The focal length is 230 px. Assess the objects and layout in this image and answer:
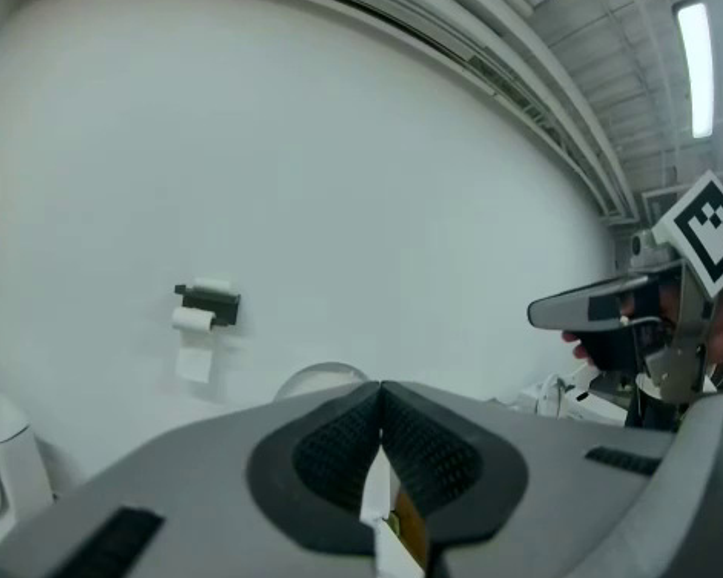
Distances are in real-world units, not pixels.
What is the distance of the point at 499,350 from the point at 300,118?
4.600 ft

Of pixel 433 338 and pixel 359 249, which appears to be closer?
pixel 359 249

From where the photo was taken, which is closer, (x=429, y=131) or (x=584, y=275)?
(x=429, y=131)

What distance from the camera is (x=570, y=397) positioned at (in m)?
1.33

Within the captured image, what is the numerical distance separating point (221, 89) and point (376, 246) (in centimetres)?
79.9

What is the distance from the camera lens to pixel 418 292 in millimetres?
891

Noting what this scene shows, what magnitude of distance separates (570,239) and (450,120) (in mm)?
1521

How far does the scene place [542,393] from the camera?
0.98 metres

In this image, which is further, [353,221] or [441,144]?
[441,144]

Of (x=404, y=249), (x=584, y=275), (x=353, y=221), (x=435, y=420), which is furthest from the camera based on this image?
(x=584, y=275)

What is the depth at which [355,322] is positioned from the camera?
0.79 meters

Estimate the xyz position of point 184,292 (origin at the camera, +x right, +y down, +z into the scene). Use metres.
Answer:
(-0.456, 0.015, 0.526)

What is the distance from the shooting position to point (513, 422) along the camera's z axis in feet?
0.23

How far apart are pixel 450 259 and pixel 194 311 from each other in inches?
37.00

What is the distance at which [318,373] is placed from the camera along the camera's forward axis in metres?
0.58

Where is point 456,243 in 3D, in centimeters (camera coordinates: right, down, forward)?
(42.5, -20.3, 97.0)

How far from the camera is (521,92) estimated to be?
1.02 meters

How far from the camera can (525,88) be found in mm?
955

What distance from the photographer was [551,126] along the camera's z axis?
1202 mm

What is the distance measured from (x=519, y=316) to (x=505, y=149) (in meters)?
1.05

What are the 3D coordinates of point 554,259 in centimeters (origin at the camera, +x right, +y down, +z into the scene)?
(141.6, -19.3, 137.7)

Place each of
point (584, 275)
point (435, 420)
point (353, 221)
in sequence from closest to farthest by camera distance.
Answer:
point (435, 420) < point (353, 221) < point (584, 275)

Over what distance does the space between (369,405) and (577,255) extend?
2497 mm
